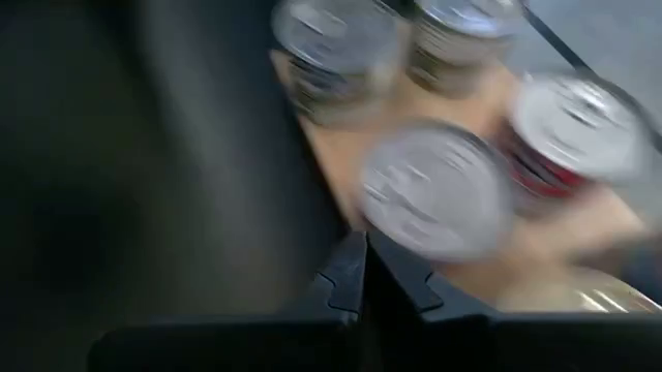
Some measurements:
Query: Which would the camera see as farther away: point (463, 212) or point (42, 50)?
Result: point (42, 50)
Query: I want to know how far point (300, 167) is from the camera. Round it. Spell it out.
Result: thirty-one centimetres
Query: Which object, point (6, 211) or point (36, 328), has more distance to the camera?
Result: point (6, 211)
